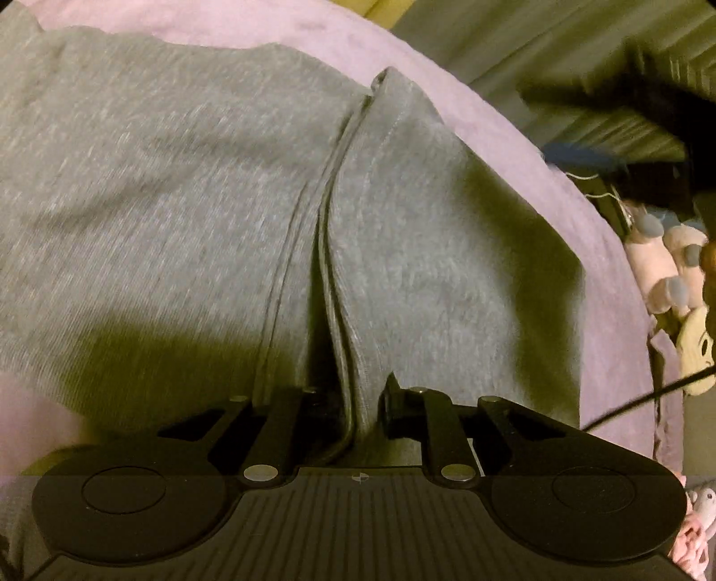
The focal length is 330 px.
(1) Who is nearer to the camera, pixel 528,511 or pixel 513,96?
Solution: pixel 528,511
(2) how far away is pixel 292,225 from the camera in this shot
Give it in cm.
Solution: ~14 cm
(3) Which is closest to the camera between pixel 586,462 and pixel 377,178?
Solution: pixel 586,462
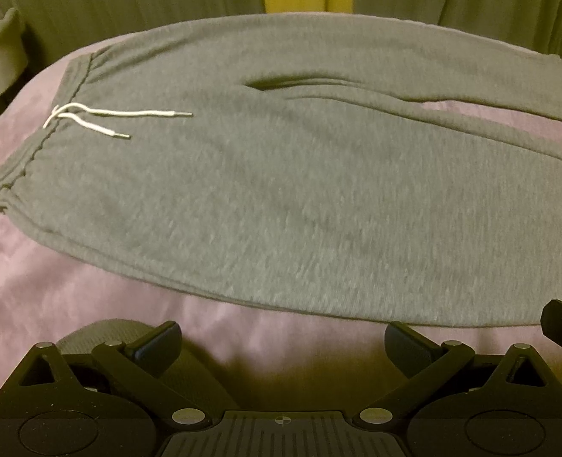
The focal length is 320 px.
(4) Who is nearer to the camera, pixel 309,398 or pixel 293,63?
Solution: pixel 309,398
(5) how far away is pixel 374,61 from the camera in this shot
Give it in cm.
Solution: ~38 cm
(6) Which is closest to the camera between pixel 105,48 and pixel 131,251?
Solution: pixel 131,251
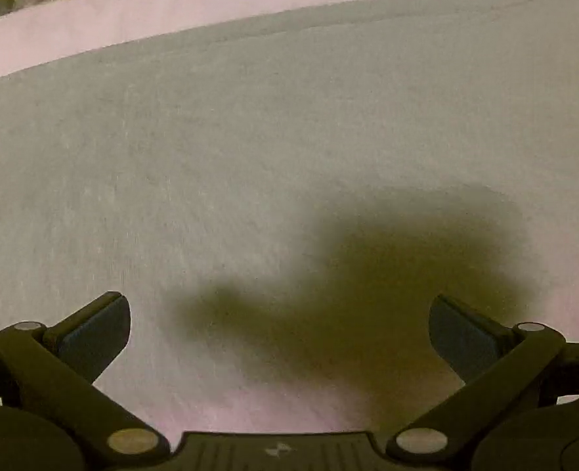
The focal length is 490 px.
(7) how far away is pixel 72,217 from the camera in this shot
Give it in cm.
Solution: ~26 cm
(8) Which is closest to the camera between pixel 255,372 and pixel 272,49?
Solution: pixel 255,372
